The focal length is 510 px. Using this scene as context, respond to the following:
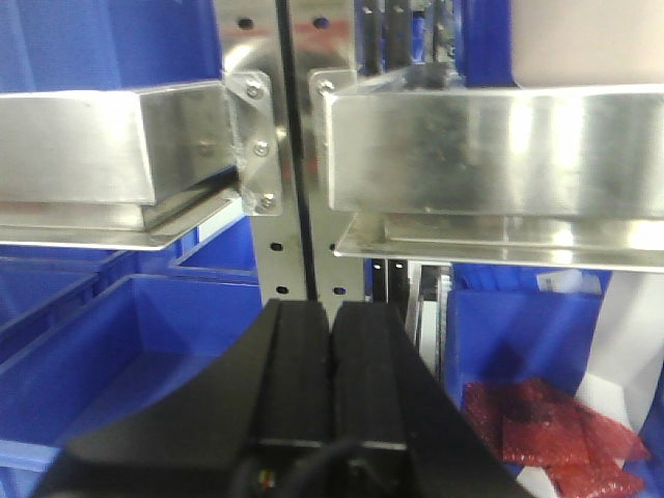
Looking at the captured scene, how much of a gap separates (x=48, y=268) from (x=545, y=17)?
885 millimetres

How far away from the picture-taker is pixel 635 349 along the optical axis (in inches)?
33.14

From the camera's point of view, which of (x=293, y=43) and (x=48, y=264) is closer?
(x=293, y=43)

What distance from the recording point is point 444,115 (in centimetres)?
27.0

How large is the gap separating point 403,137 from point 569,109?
0.269 feet

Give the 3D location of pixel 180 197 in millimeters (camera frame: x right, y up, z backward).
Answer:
(-107, 22, -392)

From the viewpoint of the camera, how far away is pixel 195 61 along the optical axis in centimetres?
53.8

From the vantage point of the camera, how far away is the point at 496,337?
2.949ft

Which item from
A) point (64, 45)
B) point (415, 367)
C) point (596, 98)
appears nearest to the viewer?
point (415, 367)

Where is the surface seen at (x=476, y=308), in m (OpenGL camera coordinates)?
(0.272, -0.143, -0.889)

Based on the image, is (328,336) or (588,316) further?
(588,316)

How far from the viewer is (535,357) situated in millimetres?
914

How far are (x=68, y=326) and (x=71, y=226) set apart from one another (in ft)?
1.679

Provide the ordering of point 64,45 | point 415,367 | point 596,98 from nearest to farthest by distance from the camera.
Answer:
point 415,367
point 596,98
point 64,45

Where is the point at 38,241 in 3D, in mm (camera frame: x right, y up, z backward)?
(-185, -10, -340)

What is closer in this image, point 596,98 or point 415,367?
point 415,367

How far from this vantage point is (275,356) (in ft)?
0.302

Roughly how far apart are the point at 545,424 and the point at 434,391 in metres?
0.849

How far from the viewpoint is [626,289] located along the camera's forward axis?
32.87 inches

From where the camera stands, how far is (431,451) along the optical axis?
0.215 ft

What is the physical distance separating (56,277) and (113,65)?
63.3 cm

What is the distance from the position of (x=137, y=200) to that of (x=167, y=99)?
0.069 m

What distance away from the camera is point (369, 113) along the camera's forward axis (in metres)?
0.275
